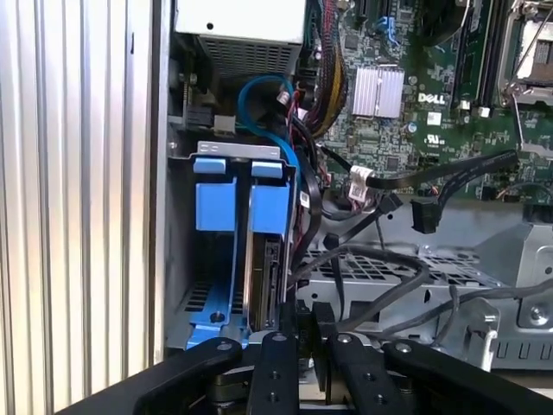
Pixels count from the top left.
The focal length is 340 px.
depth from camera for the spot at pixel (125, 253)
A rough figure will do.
around 34 cm
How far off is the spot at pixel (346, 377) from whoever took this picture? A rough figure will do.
around 9 cm
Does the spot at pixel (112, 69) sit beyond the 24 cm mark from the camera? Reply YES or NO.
YES
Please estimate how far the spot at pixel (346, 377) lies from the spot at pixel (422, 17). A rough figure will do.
around 30 cm
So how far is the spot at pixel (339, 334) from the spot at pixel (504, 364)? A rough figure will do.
around 24 cm
